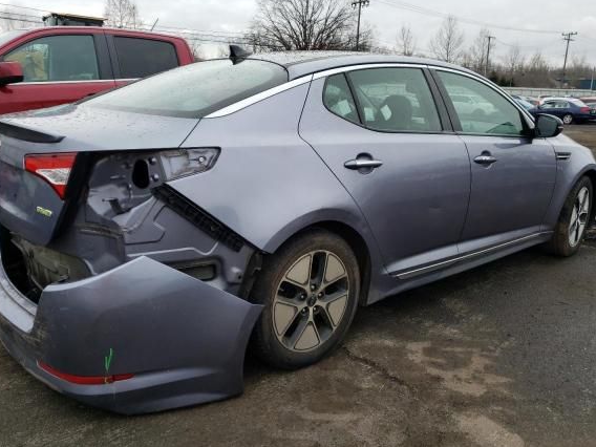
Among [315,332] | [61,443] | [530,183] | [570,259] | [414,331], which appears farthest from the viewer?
[570,259]

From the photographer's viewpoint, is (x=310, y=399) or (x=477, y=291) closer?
(x=310, y=399)

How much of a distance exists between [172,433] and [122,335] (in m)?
0.49

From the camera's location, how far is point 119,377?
2.18 meters

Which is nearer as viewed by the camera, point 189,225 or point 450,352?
point 189,225

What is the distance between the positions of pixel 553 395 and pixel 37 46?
5.32 m

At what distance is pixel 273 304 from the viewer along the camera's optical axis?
2.57m

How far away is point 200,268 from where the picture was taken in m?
2.32

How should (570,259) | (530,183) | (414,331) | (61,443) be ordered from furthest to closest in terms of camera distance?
(570,259) → (530,183) → (414,331) → (61,443)

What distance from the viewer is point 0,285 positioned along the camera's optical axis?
2647 mm

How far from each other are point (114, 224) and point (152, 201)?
0.53ft

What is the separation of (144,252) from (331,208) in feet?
3.03

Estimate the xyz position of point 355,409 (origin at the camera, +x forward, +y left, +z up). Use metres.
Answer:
(2.52, -0.26, -0.83)

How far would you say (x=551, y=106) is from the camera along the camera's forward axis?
31.9 metres

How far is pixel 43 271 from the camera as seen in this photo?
2.52 metres

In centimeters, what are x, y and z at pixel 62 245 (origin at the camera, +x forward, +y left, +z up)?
(225, 94, -9)

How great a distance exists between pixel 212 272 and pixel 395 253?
1199 millimetres

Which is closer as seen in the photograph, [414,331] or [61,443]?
[61,443]

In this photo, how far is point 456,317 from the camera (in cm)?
361

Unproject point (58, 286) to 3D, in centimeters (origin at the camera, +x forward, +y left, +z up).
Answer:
(212, 90, -24)

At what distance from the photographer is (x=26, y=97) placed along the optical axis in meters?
5.31

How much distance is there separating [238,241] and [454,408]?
1248 mm

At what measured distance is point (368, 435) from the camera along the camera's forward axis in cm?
234
